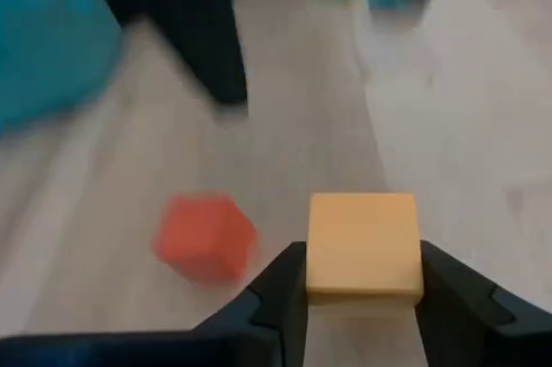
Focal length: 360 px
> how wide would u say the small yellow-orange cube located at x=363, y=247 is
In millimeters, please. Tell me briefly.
roughly 30 millimeters
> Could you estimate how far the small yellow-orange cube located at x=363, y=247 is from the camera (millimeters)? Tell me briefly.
About 96 millimeters from the camera.
